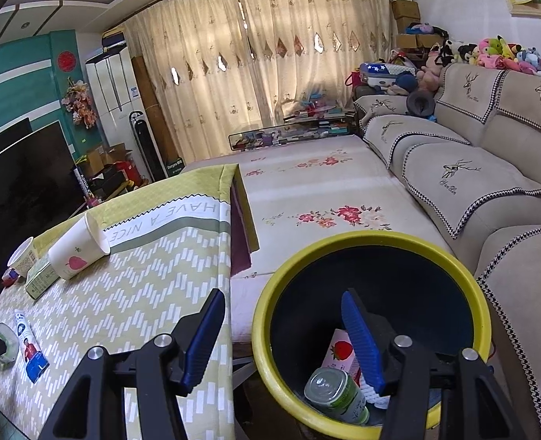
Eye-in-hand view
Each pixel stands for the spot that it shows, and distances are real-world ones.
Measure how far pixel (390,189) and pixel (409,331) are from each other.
112 cm.
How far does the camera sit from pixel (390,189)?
124 cm.
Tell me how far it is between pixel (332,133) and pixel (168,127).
190 cm.
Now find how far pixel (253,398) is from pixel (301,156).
173 cm.
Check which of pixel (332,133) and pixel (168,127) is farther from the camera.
Pixel (168,127).
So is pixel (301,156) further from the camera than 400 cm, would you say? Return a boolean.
False
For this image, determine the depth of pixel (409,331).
28 cm.
